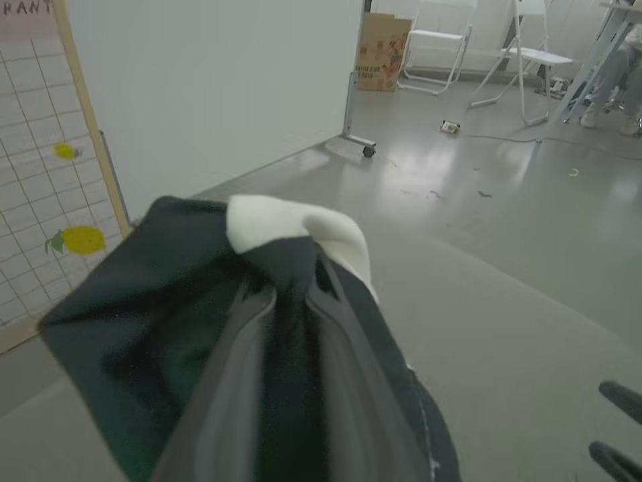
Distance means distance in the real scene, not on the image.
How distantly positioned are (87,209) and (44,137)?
0.162 metres

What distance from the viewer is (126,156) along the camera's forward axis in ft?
2.572

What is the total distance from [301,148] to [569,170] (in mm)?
1284

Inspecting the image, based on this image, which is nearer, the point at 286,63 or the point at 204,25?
the point at 204,25

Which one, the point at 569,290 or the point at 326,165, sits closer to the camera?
the point at 569,290

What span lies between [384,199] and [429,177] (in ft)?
1.000

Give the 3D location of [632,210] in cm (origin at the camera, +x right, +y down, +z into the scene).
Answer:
(122.7, -12.1, 141.4)

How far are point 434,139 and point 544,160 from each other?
0.524m

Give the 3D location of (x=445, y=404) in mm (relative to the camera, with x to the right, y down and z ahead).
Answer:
(121, 160, 344)

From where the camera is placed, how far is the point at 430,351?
39.0cm

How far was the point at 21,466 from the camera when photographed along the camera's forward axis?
0.756 ft

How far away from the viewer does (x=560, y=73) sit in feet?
8.809

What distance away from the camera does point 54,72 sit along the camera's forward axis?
466 millimetres

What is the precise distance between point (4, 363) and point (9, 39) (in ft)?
2.045

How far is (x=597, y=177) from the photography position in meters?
1.629

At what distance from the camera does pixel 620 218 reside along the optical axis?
1.355m

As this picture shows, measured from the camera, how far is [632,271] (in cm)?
110.8

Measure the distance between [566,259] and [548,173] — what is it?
66.5 centimetres

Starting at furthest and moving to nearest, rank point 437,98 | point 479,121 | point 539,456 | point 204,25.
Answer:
1. point 437,98
2. point 479,121
3. point 204,25
4. point 539,456

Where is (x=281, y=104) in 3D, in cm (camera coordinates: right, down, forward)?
(-13.9, -47.8, 112.6)

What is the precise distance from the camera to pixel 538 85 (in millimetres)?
2759

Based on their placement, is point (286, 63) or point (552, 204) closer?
point (286, 63)

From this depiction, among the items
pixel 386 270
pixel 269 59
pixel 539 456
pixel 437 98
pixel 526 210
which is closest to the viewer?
pixel 539 456
